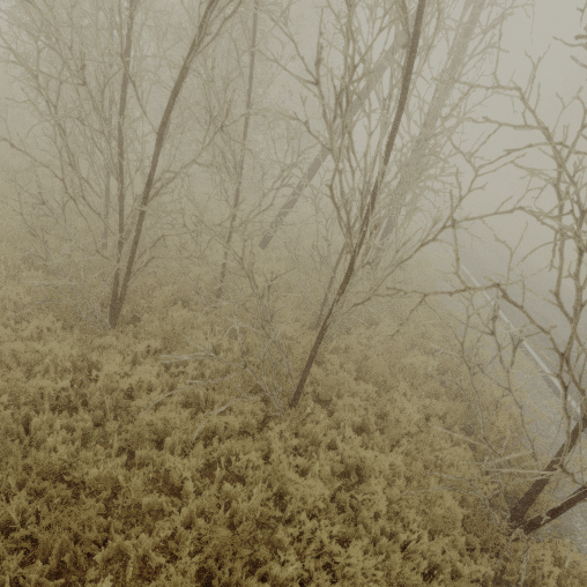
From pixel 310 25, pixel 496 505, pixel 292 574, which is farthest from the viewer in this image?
pixel 310 25

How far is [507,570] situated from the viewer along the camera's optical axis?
15.7 feet

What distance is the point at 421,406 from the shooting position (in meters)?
7.18

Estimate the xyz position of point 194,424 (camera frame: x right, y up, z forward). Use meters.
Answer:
(-1.49, -2.02, 5.78)

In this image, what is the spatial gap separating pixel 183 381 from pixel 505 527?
5426 millimetres

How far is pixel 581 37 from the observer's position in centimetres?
263

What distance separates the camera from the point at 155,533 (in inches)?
172

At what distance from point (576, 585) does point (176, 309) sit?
7.50 m

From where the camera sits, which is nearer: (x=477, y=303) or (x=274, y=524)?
(x=274, y=524)

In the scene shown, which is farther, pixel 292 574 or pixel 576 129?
pixel 576 129

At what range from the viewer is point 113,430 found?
18.0ft

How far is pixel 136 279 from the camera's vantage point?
7272 millimetres

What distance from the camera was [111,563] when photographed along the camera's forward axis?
412 cm

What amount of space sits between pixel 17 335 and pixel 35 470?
2.76 meters

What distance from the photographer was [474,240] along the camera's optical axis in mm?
20842

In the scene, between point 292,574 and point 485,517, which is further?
point 485,517

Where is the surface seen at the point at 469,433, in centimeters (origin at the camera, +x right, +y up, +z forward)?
(354, -281, 707)

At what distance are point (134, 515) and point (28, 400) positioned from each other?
6.44 ft

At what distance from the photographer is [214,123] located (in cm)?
663

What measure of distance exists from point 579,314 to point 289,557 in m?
3.92

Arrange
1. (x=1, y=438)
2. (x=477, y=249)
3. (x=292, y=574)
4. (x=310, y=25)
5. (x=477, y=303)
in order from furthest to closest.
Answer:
1. (x=310, y=25)
2. (x=477, y=249)
3. (x=477, y=303)
4. (x=1, y=438)
5. (x=292, y=574)

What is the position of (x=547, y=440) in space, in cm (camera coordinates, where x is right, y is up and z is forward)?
(544, -315, 744)

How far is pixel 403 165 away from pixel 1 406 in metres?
6.86
